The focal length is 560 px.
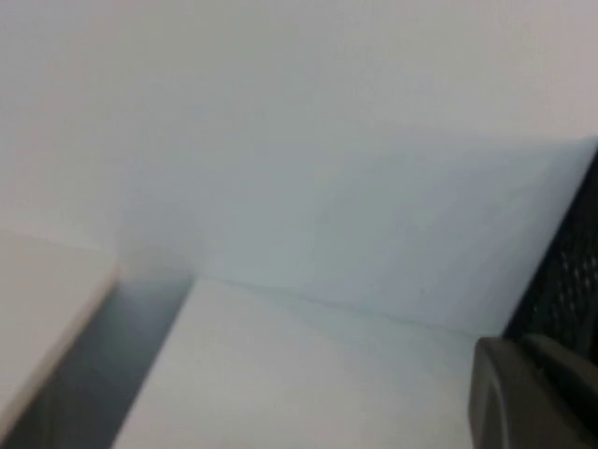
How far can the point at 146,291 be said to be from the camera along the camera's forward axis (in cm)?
69.6

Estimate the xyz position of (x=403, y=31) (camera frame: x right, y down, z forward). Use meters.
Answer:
(0.103, -0.193, 0.546)

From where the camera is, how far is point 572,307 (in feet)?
1.797

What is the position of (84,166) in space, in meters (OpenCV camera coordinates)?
(-0.231, -0.071, 0.622)

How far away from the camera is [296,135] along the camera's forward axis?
0.597 meters

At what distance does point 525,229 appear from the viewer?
2.079 feet

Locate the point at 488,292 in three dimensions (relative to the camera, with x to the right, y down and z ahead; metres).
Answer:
(0.229, 0.072, 0.675)

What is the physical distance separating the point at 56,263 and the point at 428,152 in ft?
1.395

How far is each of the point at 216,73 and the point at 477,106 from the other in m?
0.266

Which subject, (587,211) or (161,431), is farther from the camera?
(587,211)

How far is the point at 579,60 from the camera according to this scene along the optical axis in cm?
54.8

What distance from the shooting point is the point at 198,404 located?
495 mm

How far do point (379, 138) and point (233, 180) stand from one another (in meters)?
0.165

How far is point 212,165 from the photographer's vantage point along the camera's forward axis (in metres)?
0.615

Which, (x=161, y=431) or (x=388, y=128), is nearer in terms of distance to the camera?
(x=161, y=431)

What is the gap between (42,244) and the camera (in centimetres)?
66.1

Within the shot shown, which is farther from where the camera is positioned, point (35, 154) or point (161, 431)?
point (35, 154)

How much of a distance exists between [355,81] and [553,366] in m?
0.505

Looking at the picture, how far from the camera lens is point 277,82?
1.879 ft

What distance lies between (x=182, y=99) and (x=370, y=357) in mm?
337

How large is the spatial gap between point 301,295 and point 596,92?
0.383m
